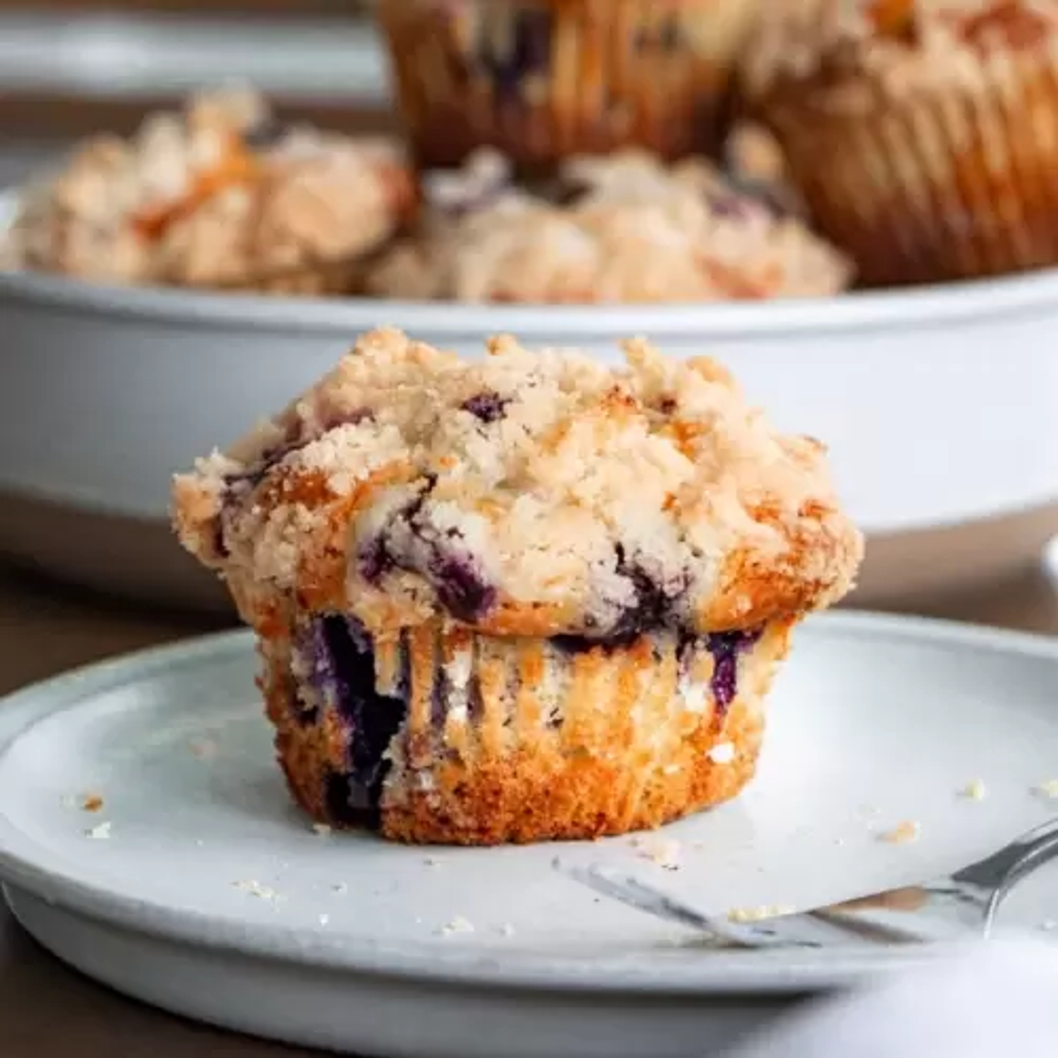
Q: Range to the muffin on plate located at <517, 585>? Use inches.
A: 16.7
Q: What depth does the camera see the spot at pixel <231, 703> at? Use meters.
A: 0.481
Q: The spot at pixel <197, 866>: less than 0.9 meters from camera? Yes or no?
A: Yes.
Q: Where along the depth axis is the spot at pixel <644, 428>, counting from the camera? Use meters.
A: 0.441
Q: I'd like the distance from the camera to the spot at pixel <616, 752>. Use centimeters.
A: 44.5
